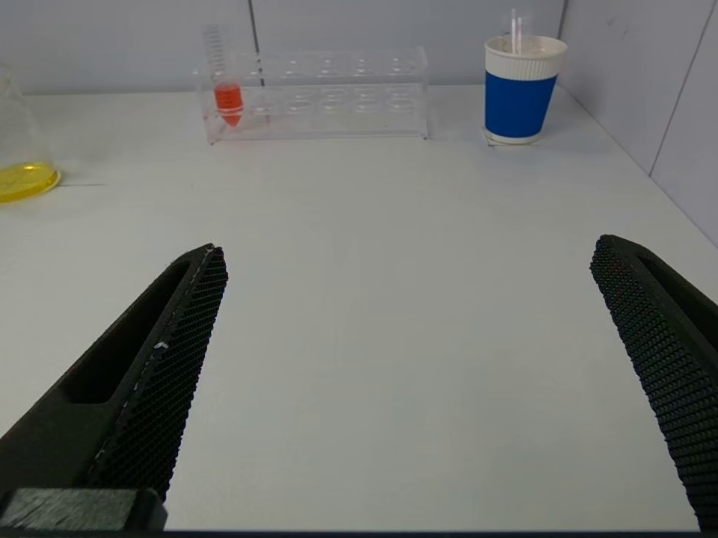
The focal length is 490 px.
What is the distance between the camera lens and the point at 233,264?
1.175 ft

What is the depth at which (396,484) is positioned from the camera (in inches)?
8.70

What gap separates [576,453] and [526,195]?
25.1 centimetres

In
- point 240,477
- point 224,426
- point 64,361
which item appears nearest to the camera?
point 240,477

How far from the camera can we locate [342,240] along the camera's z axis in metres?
0.378

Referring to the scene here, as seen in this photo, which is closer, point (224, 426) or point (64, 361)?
point (224, 426)

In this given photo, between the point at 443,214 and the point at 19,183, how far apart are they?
37.6 centimetres

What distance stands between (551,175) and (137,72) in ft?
1.825

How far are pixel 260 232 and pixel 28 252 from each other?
0.178 metres

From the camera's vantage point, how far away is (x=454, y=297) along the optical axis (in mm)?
322

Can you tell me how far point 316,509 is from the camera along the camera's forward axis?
0.701 ft

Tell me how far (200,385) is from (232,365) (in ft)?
0.069

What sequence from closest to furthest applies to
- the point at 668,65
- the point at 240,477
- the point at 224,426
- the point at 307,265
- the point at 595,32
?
the point at 240,477, the point at 224,426, the point at 307,265, the point at 668,65, the point at 595,32

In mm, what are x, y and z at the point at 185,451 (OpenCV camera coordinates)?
(-85, 90, 239)

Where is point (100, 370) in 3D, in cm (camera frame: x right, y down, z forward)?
(-4.6, 1.8, 8.7)

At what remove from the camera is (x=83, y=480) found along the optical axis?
66mm

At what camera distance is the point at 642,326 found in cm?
10.0

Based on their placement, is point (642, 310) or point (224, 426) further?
point (224, 426)

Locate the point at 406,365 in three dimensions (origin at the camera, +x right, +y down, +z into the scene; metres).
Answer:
(0.027, 0.055, 0.277)

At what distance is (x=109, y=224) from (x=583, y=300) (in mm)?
370

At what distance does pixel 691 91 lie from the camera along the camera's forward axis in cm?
38.1

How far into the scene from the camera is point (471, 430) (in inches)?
9.53
